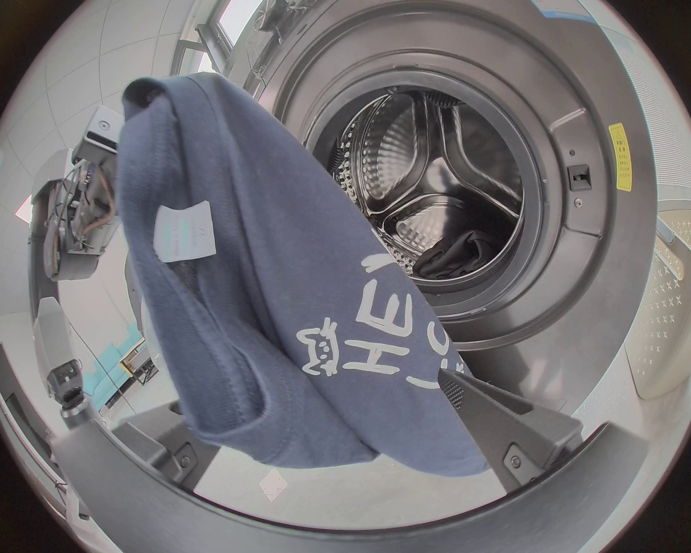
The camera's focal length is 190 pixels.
Estimate how far from the lens pixel x=400, y=168 is. Give it in cm.
=> Approximately 43.2 cm
Camera distance of the dark garment at x=460, y=255? Give it in cm.
=> Approximately 27.4 cm
When you look at this photo, can you tell me which of the two, pixel x=506, y=208 or pixel x=383, y=134, is positioned farther away from the camera that took it?
=> Pixel x=383, y=134
